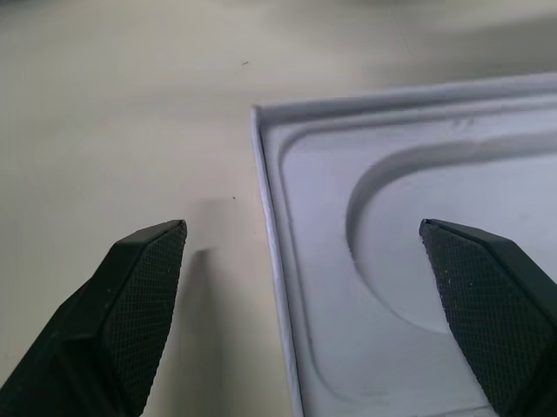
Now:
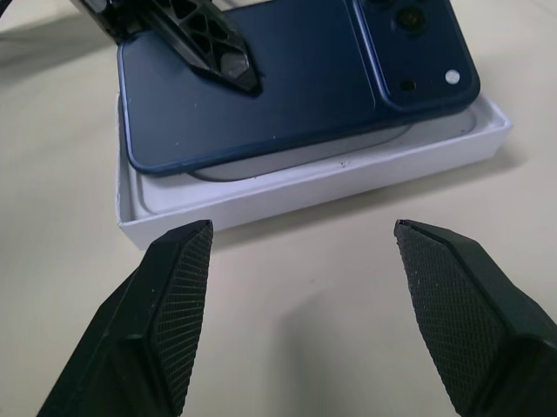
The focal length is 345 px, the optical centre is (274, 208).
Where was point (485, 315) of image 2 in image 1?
on the gripper
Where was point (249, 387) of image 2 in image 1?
out of view
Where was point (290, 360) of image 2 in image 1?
out of view
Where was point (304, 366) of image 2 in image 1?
out of view
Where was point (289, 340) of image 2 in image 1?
out of view
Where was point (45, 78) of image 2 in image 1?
[84, 11]
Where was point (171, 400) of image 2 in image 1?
on the gripper
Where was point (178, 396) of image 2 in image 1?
on the gripper
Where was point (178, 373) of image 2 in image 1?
on the gripper
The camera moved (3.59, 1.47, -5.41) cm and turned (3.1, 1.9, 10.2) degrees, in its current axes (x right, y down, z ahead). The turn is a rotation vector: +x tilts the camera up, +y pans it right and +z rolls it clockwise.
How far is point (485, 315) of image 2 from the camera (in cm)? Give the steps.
In image 1: it moves with the camera, so can't triangulate
Estimated depth ~ 6.1 cm
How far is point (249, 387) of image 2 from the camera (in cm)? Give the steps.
In image 1: out of view, so can't triangulate
Estimated depth ~ 12.2 cm
